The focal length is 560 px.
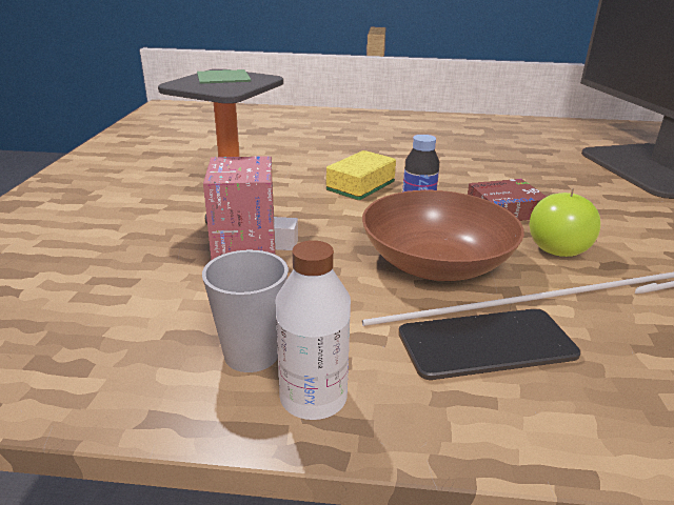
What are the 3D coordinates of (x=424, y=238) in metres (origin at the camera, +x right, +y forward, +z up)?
(0.112, 0.709, 0.018)

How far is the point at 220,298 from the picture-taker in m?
0.45

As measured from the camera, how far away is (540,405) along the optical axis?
0.46m

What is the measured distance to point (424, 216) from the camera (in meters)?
0.72

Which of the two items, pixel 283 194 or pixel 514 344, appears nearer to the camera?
pixel 514 344

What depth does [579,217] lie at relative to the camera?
640 millimetres

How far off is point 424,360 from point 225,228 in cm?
24.5

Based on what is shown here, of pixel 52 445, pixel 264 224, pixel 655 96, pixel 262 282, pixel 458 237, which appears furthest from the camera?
pixel 655 96

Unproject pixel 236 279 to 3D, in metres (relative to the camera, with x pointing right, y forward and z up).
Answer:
(-0.092, 0.506, -0.024)

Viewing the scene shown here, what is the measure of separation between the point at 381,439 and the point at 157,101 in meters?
1.09

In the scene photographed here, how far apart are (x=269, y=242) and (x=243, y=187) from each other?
2.66 inches

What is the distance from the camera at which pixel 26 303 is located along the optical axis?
1.899 ft

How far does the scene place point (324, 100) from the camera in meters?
1.27

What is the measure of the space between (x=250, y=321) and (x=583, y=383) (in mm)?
296

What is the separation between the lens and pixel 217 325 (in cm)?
47.5

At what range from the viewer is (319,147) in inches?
40.37

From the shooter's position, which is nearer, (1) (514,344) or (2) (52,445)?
(2) (52,445)

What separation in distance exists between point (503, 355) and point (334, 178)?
41.5 centimetres

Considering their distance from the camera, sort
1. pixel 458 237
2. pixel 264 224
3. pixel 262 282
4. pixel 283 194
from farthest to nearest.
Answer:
pixel 283 194 → pixel 458 237 → pixel 264 224 → pixel 262 282

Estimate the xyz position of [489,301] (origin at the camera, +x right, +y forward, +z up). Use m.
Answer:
(0.161, 0.586, -0.052)

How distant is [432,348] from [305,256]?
184 millimetres

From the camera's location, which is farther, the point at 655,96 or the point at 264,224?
the point at 655,96

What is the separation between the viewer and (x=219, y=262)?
48.9cm
